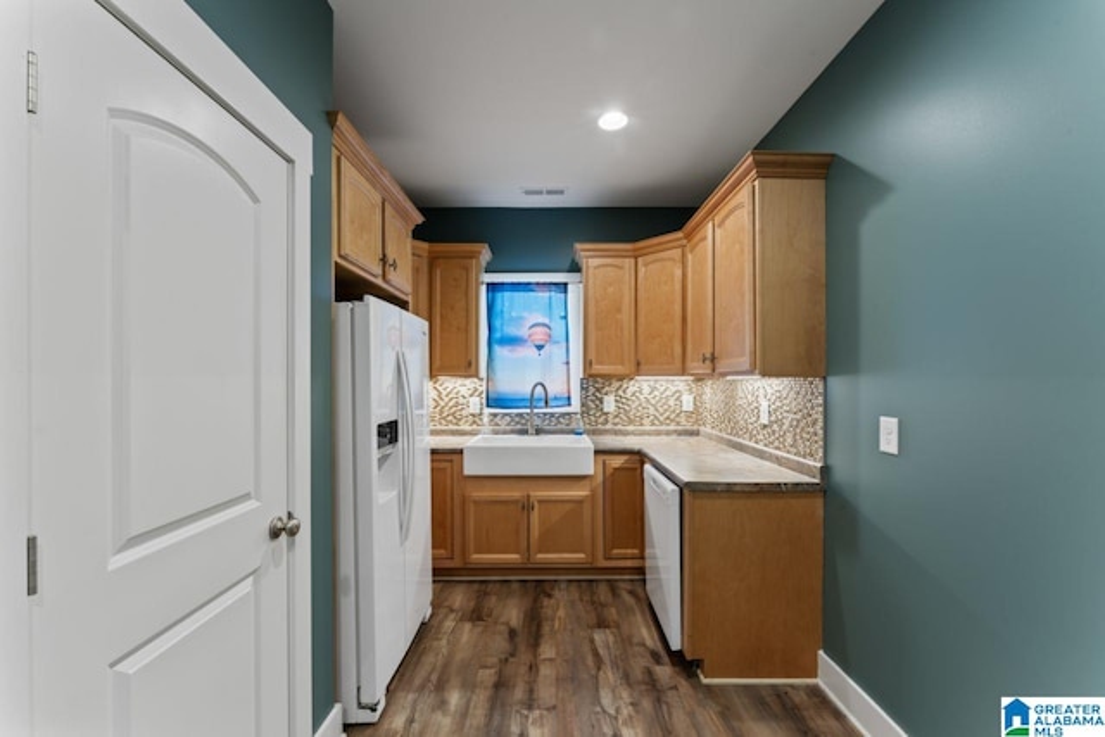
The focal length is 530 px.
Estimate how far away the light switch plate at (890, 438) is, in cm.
184.0
